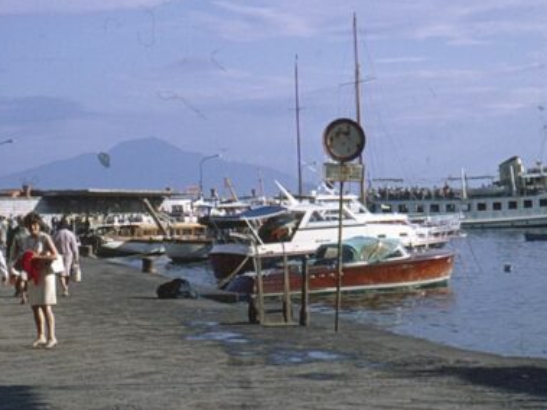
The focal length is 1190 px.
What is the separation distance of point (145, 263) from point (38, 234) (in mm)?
23296

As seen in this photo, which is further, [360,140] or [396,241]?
[396,241]

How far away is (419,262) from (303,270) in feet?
61.8

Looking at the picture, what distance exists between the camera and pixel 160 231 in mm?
73506

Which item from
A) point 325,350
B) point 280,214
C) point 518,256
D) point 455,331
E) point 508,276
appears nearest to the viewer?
point 325,350

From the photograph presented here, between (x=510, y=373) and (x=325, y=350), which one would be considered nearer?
(x=510, y=373)

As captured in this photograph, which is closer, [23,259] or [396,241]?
[23,259]

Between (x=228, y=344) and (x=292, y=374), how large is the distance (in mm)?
3285

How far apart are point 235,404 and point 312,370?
2.61 metres

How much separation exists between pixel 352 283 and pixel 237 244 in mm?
8251

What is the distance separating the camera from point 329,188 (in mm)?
68458

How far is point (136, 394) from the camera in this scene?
33.0ft

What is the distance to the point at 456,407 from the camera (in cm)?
922

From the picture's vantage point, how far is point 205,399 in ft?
32.1

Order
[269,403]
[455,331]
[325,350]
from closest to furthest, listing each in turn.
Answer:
[269,403]
[325,350]
[455,331]

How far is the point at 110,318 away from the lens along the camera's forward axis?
743 inches

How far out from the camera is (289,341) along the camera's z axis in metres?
15.4

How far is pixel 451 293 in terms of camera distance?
1553 inches

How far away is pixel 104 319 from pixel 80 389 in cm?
817

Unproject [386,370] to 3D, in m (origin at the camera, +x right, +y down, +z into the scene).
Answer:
(1.13, 1.66, 11.91)

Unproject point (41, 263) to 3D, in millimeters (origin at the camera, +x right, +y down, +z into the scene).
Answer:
(-2734, 688, 13912)

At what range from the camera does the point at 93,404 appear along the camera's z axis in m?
9.44

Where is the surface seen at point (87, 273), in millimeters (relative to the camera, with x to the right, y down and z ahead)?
(-5646, 2079, 35888)
